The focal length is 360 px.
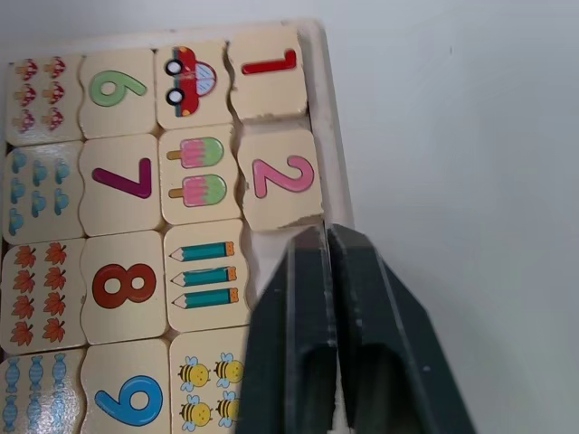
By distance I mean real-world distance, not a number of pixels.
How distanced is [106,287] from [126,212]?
0.087 feet

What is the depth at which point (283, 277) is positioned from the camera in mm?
75

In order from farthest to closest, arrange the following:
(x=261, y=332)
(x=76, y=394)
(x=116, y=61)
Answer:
(x=116, y=61)
(x=76, y=394)
(x=261, y=332)

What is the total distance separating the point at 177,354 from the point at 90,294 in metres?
0.036

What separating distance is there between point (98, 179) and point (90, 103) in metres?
0.030

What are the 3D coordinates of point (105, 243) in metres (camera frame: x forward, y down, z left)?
(0.122, 0.010, 0.063)

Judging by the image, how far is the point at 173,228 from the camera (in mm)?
123

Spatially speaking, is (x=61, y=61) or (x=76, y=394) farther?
(x=61, y=61)

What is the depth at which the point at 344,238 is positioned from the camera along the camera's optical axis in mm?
91

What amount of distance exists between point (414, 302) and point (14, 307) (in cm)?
12.8

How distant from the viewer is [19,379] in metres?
0.115

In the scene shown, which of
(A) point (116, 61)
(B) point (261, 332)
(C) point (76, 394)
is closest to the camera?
(B) point (261, 332)

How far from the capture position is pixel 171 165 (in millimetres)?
127

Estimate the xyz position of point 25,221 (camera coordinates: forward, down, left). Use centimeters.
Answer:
(12.4, 0.2, 9.2)

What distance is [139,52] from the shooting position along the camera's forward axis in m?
0.135

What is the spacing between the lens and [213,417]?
113 millimetres

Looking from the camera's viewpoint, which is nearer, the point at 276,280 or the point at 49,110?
the point at 276,280

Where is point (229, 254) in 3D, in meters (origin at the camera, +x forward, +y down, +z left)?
(0.122, 0.013, 0.020)

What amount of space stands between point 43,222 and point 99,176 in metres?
0.025

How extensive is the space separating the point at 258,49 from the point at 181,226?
73mm

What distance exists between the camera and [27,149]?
12.8 centimetres

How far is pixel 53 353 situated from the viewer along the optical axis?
0.379 feet
